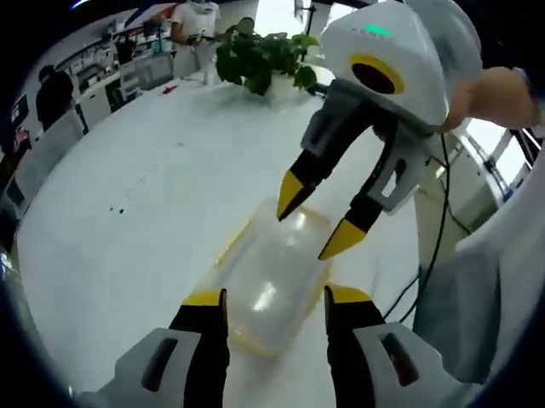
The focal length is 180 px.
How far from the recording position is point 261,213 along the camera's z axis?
301 millimetres

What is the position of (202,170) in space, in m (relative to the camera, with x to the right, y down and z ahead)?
(-0.150, -0.069, 0.337)

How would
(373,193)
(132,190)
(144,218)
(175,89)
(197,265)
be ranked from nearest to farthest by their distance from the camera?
1. (373,193)
2. (197,265)
3. (144,218)
4. (132,190)
5. (175,89)

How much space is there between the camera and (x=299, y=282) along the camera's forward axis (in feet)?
0.795

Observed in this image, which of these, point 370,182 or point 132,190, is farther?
point 132,190

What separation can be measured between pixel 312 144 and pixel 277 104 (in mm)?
506

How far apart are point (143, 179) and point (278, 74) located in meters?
0.486

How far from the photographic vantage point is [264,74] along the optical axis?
457mm

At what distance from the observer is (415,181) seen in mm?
91

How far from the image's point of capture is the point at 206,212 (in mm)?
286

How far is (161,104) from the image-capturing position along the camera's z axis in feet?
1.675

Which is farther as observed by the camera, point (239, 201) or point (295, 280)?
point (239, 201)

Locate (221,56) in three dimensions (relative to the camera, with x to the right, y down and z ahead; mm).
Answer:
(-168, -452, 392)

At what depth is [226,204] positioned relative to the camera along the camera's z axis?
0.301 m

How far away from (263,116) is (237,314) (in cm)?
50.1

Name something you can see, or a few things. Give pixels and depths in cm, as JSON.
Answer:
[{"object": "potted plant", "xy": [264, 58], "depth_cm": 38.9}, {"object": "white table", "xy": [128, 213], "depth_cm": 25.3}]

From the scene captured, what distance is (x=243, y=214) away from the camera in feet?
0.966

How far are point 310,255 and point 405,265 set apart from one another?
20.8cm
